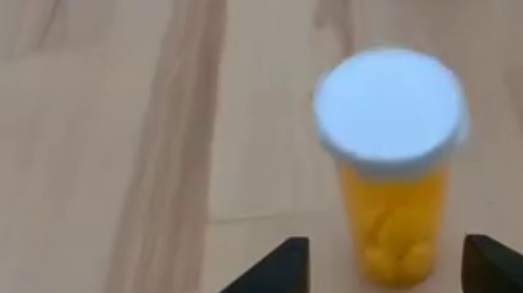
Prompt: Could a parallel gripper set to 5 centimetres close around the small orange medicine bottle? Return a boolean.
Response: true

Prompt: How far into the scene is the small orange medicine bottle, counting from the camera? A rough figure will do. Spell it out.
Response: ten centimetres

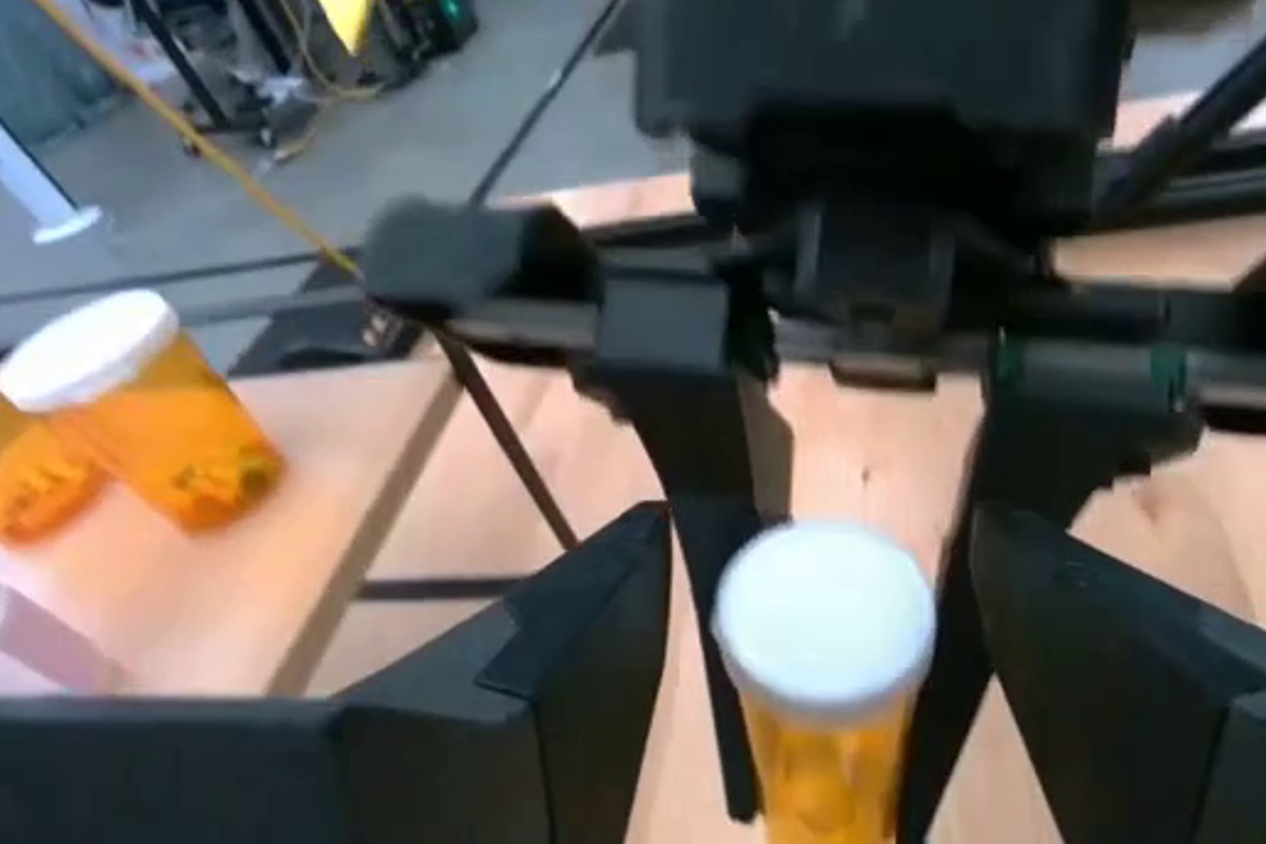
Prompt: Could a parallel gripper set to 2 centimetres close around the small orange bottle at pixel (109, 369)? Return a boolean.
Response: false

Prompt: How far into the scene is the white cap at pixel (823, 621), counting from the camera? A rough figure will do. Spell it out.
Response: ten centimetres

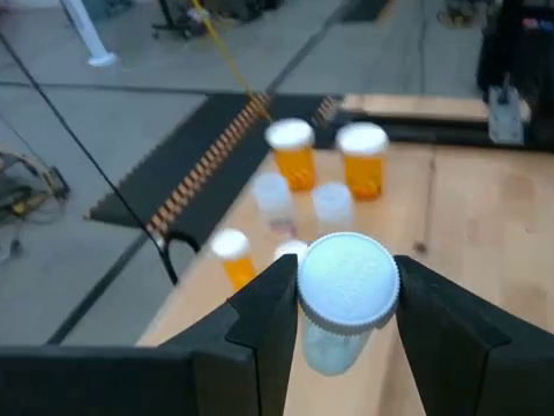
Prompt: Could a parallel gripper set to 2.1 centimetres close around the small white cap at pixel (361, 136)? Return a boolean.
Response: false

Prompt: How far into the scene is the small white cap at pixel (361, 136), counting from the camera? A rough figure will do. Spell it out.
Response: thirty-six centimetres

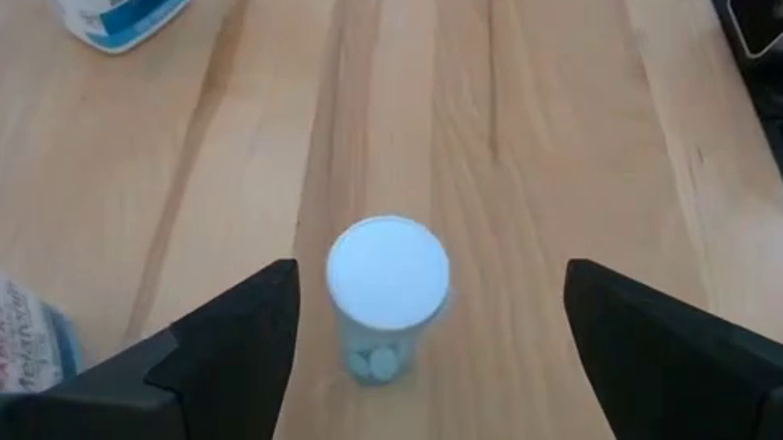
Prompt: How far into the scene is the white cap at pixel (387, 265), counting from the camera? A rough figure will do. Spell it out.
Response: eleven centimetres

